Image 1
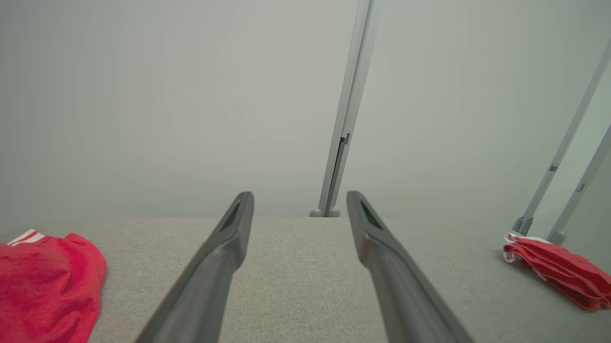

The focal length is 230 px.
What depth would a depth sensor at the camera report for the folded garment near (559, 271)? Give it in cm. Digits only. 33.5
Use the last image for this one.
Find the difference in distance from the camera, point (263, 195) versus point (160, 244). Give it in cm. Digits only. 38.4
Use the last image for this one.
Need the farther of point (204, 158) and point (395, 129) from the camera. point (395, 129)
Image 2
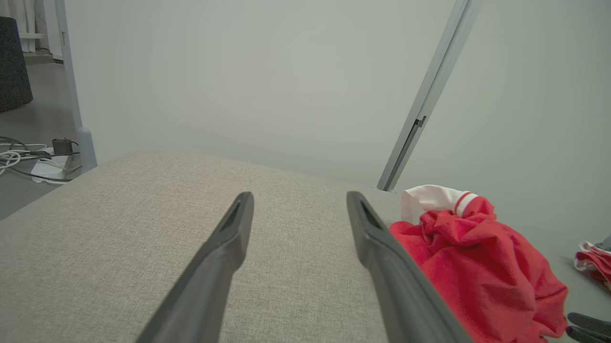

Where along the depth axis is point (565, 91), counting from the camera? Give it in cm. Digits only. 63.7
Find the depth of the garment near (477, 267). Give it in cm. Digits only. 19.4
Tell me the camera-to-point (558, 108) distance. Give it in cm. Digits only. 66.1
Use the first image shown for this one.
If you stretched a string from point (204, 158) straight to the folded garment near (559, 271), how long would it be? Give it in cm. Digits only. 74.7
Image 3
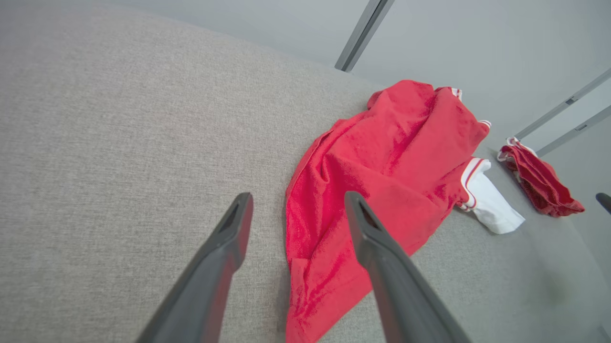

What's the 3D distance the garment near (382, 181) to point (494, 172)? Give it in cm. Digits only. 34.4
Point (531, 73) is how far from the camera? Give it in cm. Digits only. 80.3
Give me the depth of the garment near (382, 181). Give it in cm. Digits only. 21.0
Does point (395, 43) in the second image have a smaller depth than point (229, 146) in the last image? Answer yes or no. No.
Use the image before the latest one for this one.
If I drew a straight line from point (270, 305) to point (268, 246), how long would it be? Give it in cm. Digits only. 6.9
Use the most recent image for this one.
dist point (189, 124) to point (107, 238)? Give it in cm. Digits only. 11.4
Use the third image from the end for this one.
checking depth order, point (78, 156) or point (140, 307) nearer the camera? point (140, 307)
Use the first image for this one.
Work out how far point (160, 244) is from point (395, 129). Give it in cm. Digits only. 69.7
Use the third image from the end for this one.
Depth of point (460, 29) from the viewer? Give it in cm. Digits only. 66.6
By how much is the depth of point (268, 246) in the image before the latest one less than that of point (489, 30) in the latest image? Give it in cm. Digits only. 40.8
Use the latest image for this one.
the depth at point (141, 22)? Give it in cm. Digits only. 28.8
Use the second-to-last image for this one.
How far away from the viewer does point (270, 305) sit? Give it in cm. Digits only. 20.5
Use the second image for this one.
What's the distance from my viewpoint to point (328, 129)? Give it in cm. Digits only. 70.0
